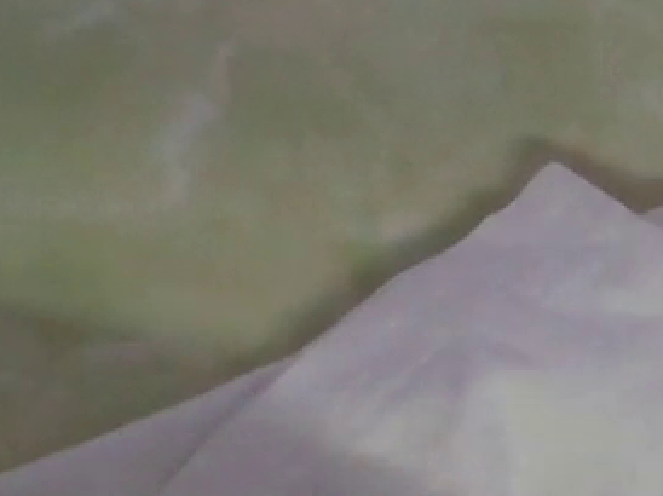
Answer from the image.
Is the point at (330,301) in excess of 10 centimetres from the lens? yes
distance from camera to the point at (264,465) in cm? Roughly is fine. approximately 22 centimetres
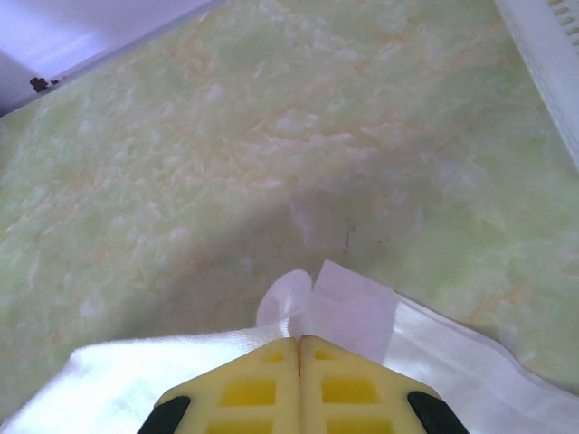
Is the point at (542,52) in excess of 50 centimetres from the lens? no
distance from camera to the point at (340,210) in cm? Roughly is fine. approximately 27 centimetres
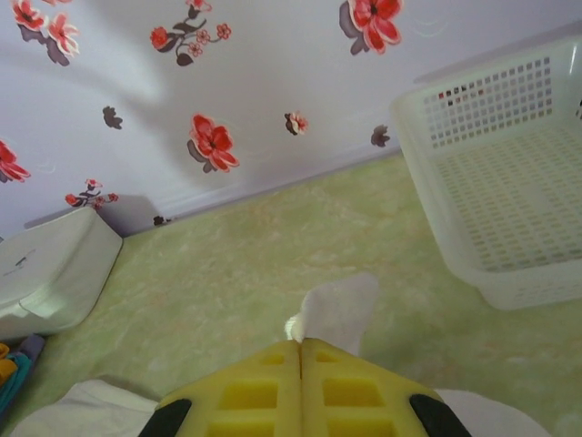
Is the point at (404,278) in excess of 60 centimetres from the lens? no
distance from camera to the point at (210,102) in cm? Roughly is fine. approximately 58 centimetres
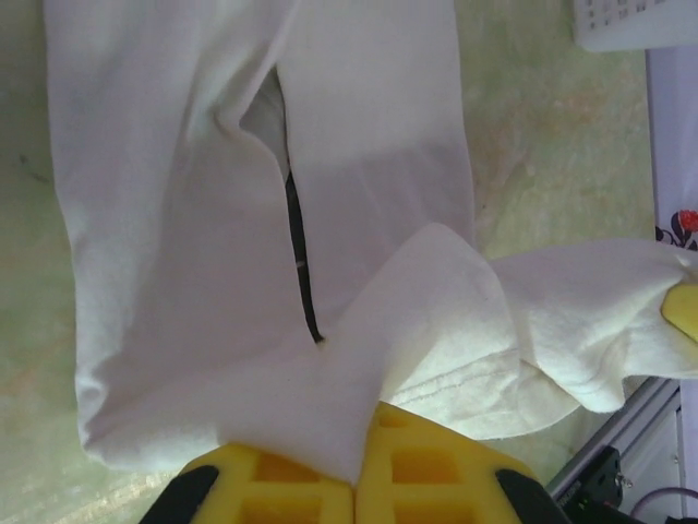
Is the point at (509,146) in excess of 20 centimetres from the lens? yes
distance from camera to the point at (684,342) in cm? Roughly is fine. approximately 19 centimetres
